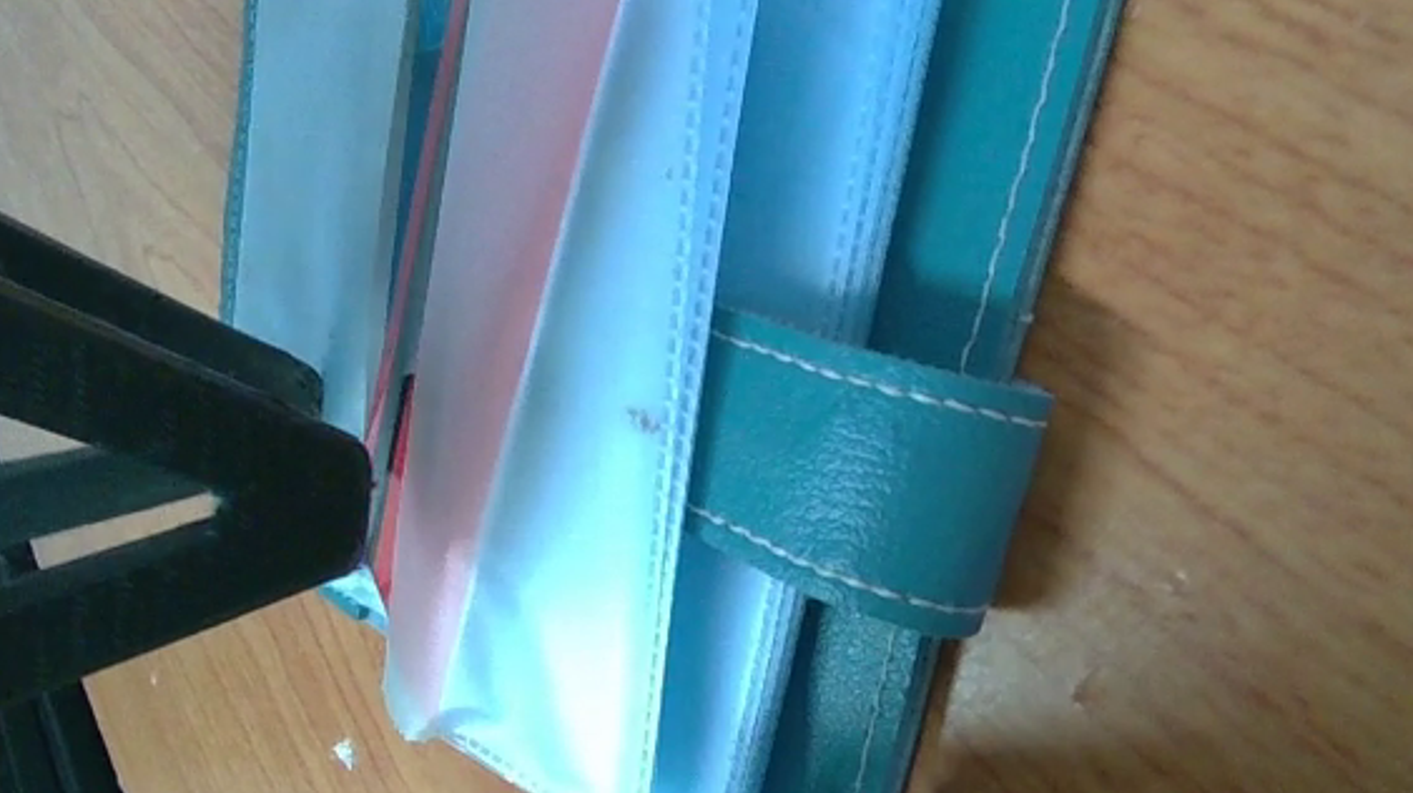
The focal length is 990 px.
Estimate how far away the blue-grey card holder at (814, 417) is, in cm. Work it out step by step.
Physical span ≈ 2.9 cm
Edge pixels: (703, 396), (1033, 458)
Span in pixels = √((1033 − 703)² + (458 − 396)²) = 336 px
Distance from the camera = focal length × physical span / span in pixels = 990 × 2.9 / 336 = 8.5 cm
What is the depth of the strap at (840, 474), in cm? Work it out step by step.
Physical span ≈ 2.9 cm
Edge pixels: (698, 438), (1014, 519)
Span in pixels = √((1014 − 698)² + (519 − 438)²) = 326 px
Distance from the camera = focal length × physical span / span in pixels = 990 × 2.9 / 326 = 8.8 cm
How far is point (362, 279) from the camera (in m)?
0.146
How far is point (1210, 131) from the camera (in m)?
0.077
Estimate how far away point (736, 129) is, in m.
0.087
